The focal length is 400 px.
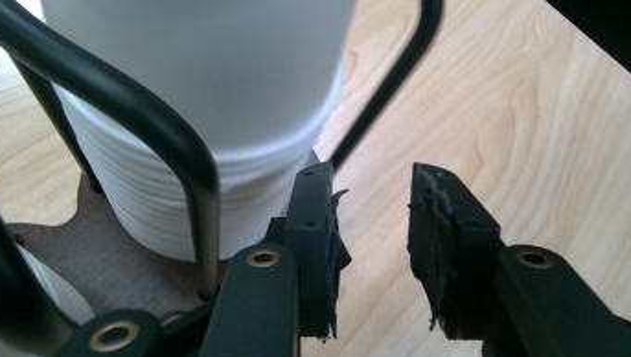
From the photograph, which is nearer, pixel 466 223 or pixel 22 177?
pixel 466 223

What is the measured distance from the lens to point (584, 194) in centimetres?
25.9

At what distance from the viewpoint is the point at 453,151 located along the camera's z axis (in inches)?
9.65

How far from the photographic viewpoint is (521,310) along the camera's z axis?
2.32 inches

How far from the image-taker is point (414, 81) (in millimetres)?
265

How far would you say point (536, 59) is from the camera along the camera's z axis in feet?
1.03

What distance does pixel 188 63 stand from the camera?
7.4 cm

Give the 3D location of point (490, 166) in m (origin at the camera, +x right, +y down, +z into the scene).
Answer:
(0.111, -0.007, 0.248)

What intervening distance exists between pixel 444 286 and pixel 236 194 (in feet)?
0.21

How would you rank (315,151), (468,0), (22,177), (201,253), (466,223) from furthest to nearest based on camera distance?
(468,0) > (315,151) > (22,177) > (201,253) > (466,223)

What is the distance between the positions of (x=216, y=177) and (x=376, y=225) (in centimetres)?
14.6

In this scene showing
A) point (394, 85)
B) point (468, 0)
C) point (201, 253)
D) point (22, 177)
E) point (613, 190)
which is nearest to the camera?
point (201, 253)

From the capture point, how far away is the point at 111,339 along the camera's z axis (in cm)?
5.6

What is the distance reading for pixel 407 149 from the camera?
236 mm

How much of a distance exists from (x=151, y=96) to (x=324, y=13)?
0.04m

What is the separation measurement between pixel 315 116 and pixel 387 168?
128mm

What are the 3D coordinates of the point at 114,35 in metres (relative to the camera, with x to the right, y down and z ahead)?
(-0.035, -0.025, 0.072)

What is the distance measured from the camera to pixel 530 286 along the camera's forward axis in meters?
0.06

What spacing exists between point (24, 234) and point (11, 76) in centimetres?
8.6

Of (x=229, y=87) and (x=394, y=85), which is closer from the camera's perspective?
(x=229, y=87)

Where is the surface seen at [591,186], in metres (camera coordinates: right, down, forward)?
(0.189, 0.006, 0.263)

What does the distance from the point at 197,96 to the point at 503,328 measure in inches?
2.84
